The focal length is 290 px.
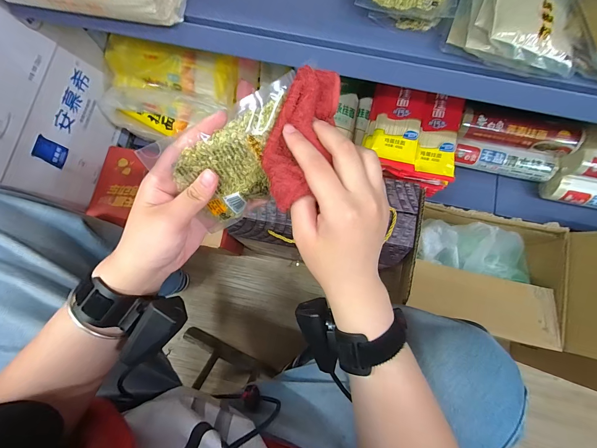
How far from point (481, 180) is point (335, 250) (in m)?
0.700

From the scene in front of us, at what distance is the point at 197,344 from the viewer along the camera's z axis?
0.783 meters

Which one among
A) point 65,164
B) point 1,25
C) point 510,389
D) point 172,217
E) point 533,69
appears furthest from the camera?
point 65,164

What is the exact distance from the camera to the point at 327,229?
221 mm

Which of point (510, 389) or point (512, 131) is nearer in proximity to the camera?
point (510, 389)

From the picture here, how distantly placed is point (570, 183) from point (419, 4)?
614 millimetres

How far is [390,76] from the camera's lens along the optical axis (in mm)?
388

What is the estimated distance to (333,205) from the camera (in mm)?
213

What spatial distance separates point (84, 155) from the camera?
0.606m

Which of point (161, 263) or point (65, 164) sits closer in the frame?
point (161, 263)

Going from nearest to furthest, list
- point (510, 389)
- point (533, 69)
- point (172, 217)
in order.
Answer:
point (172, 217), point (510, 389), point (533, 69)

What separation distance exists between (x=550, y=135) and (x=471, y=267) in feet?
1.077

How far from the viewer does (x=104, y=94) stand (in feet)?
1.975

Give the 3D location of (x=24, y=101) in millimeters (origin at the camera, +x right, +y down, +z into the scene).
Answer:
(-437, -194, 458)

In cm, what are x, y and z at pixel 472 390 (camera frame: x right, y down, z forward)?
(16.9, 16.1, 27.9)

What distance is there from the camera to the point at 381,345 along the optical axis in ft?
0.786

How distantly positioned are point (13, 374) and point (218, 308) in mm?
574

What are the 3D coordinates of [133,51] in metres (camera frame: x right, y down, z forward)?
(-0.337, -0.352, 0.585)

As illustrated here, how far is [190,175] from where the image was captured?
24.6 cm

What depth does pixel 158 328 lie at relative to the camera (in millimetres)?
255

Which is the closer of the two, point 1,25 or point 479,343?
point 479,343

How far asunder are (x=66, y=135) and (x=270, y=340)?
2.138ft

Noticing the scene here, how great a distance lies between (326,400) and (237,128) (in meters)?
0.311
